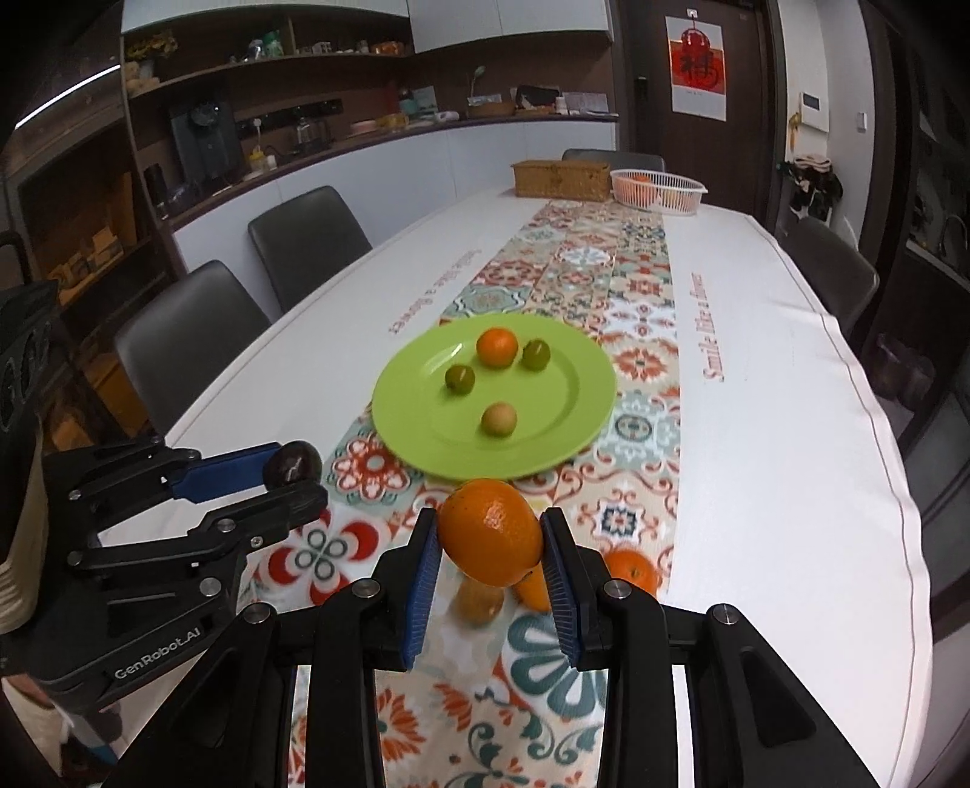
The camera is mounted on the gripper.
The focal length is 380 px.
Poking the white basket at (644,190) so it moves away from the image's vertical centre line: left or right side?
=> left
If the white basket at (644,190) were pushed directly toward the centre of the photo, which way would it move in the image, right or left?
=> left
